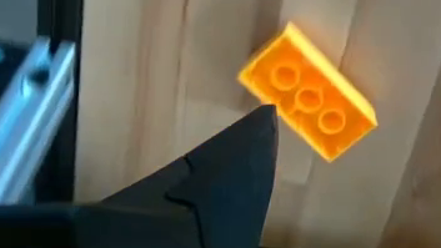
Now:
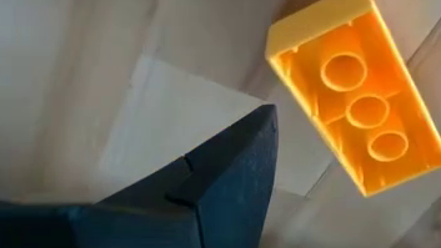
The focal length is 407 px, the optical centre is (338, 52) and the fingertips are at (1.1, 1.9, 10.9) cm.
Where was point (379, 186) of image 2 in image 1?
[336, 152]
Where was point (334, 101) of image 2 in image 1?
[289, 98]
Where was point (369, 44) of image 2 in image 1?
[296, 54]
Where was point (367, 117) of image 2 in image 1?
[310, 103]
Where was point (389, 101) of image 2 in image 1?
[320, 90]
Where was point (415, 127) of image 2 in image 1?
[344, 104]
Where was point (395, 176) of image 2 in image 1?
[345, 142]
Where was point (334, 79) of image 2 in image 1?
[280, 80]
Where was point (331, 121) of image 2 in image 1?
[292, 112]
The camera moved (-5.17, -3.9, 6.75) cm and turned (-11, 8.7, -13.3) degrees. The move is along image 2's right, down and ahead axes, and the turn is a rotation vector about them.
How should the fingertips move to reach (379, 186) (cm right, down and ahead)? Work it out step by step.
Match in image 1: (336, 152)
Lens distortion: small
Without the rotation = (336, 152) rotated by (11, -8.7, 13.3) degrees = (261, 63)
Disparity in y = 63 − 186 = -123 px
Pixels from centre = 63 − 52 = 11 px
Depth = (focal length × move down − pixels from centre × move ahead) ÷ disparity = (407 × (-3.9) − 11 × 6.75) ÷ (-123) = (-1587.3 − 74.25) ÷ (-123) = -1661.55 ÷ (-123) = 13.5 cm
Right of the camera = (x − centre x) × depth ÷ focal length = (379 − 338) × 13.5 ÷ 407 = 1.4 cm
Down from the camera = (y − centre y) × depth ÷ focal length = (186 − 52) × 13.5 ÷ 407 = 4.4 cm
Offset = (right, down, depth) − fingertips = (1.4, 4.4, 13.5) − (1.1, 1.9, 10.9) = (0.3, 2.5, 2.6) cm
If I closed now, would that point be between the fingertips? no
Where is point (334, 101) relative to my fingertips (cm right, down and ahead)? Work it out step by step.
Match in image 1: (289, 98)
Lens distortion: small
Without the rotation = (289, 98) rotated by (11, -8.7, 13.3) degrees = (225, 0)
Disparity in x = 225 − 334 = -109 px
Pixels from centre = 225 − 338 = -113 px
Depth = (focal length × move right − pixels from centre × move ahead) ÷ disparity = (407 × (-5.17) − (-113) × 6.75) ÷ (-109) = (-2104.19 − (-762.75)) ÷ (-109) = -1341.44 ÷ (-109) = 12.3 cm
Right of the camera = (x − centre x) × depth ÷ focal length = (334 − 338) × 12.3 ÷ 407 = -0.1 cm
Down from the camera = (y − centre y) × depth ÷ focal length = (101 − 52) × 12.3 ÷ 407 = 1.5 cm
Offset = (right, down, depth) − fingertips = (-0.1, 1.5, 12.3) − (1.1, 1.9, 10.9) = (-1.2, -0.4, 1.4) cm
If I closed now, would that point be between the fingertips? maybe
